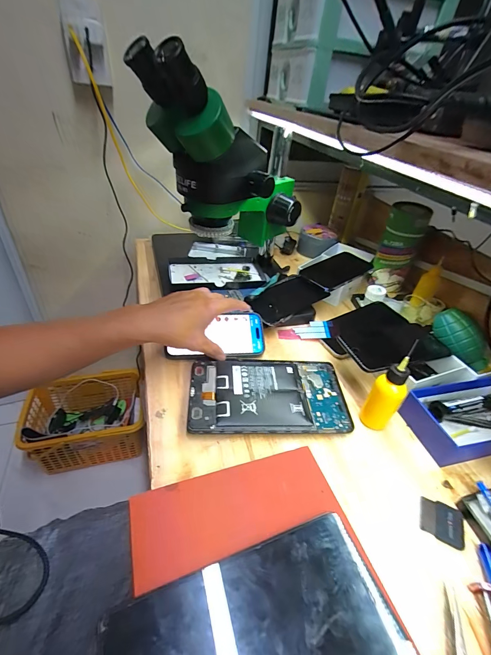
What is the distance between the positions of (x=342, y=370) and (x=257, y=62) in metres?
0.673

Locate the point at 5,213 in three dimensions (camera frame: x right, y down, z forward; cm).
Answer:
(-57.7, -27.5, 75.3)

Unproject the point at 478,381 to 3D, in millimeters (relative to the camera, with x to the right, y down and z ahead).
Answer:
(318, 73, 427)

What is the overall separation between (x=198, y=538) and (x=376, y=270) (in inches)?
22.76

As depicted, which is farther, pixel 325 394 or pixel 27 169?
pixel 27 169

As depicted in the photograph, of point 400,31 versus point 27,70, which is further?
point 27,70

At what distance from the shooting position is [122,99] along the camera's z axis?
68.0 cm

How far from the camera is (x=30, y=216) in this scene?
77.1cm

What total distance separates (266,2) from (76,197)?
0.572m

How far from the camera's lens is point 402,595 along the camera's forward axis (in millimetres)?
269

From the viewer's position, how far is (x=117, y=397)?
1.089 m

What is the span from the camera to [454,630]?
0.242 m

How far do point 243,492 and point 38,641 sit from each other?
9.72 inches

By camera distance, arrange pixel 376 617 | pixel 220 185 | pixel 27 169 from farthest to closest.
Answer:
1. pixel 27 169
2. pixel 220 185
3. pixel 376 617

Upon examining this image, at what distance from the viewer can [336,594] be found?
0.816ft

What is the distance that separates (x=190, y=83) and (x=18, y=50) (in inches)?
17.12

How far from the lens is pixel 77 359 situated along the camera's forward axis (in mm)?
366

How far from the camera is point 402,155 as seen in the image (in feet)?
0.959

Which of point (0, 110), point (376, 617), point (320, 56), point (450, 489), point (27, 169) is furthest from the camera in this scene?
point (27, 169)

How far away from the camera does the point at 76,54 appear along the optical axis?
0.549 m

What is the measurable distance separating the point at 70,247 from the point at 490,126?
2.809ft

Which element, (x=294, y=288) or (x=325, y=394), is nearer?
(x=325, y=394)

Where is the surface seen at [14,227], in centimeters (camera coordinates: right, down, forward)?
(-56.3, -24.4, 76.4)
